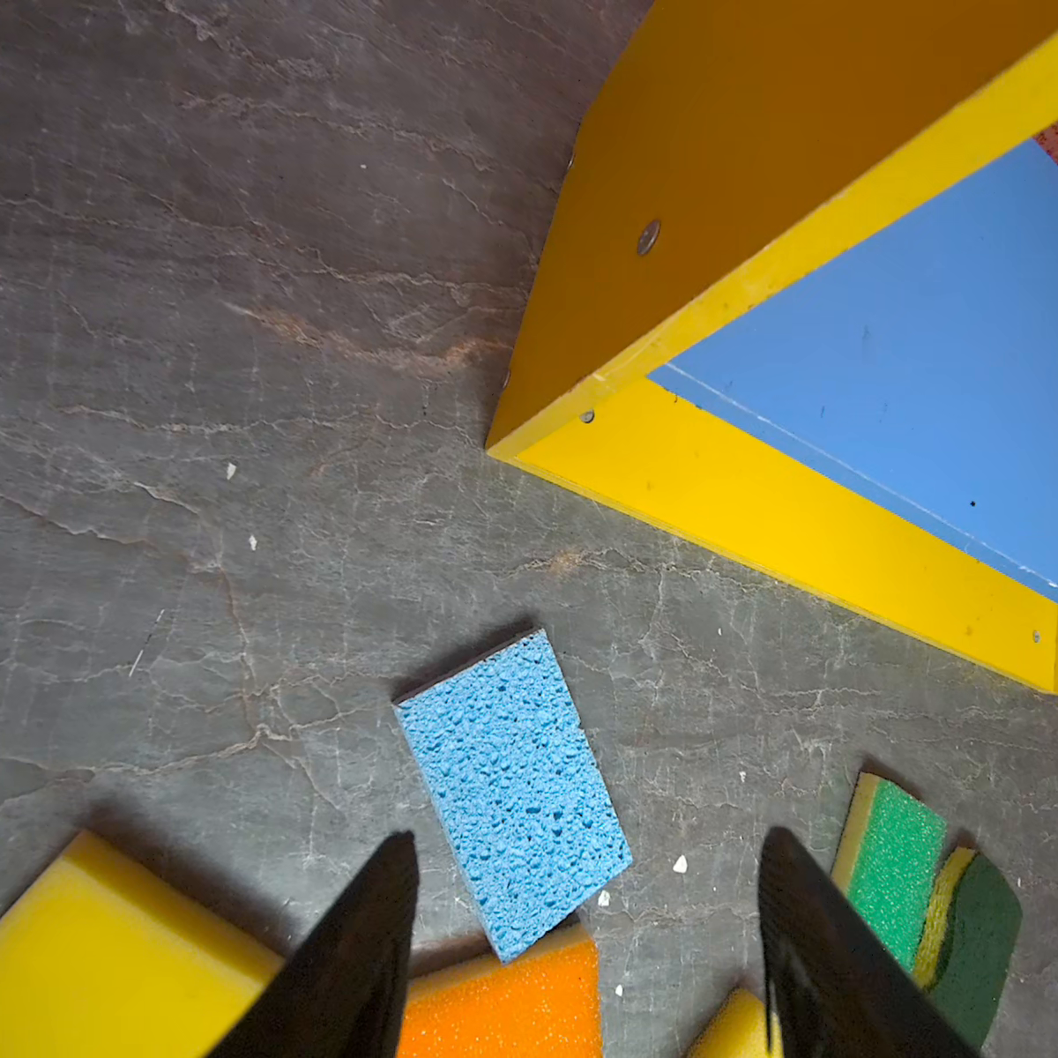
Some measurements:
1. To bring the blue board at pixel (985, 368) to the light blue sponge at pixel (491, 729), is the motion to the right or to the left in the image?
left
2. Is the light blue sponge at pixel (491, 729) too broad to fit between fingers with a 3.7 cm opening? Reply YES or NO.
YES
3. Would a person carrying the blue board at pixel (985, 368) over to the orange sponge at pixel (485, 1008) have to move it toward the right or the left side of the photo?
left
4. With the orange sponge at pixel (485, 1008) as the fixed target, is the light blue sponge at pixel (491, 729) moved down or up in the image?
down
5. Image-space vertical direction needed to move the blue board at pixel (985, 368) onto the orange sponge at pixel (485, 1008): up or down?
down
